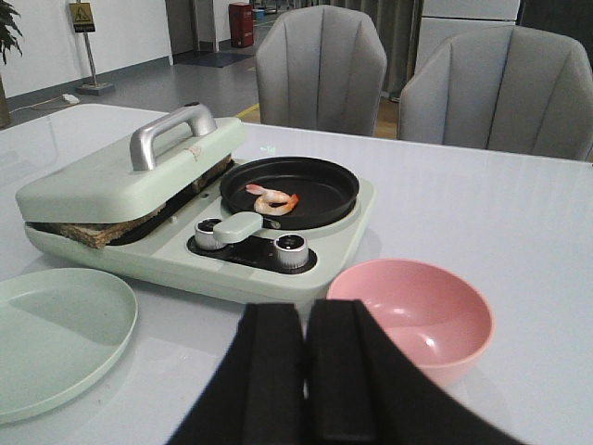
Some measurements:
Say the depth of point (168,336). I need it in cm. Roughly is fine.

42cm

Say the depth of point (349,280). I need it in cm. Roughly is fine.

41cm

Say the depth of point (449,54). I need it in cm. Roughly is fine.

124cm

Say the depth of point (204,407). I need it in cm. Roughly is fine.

8cm

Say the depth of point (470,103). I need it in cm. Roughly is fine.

125cm

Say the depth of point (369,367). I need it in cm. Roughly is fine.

9cm

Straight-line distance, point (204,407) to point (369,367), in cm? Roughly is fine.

3cm

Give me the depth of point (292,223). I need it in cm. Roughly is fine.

47cm

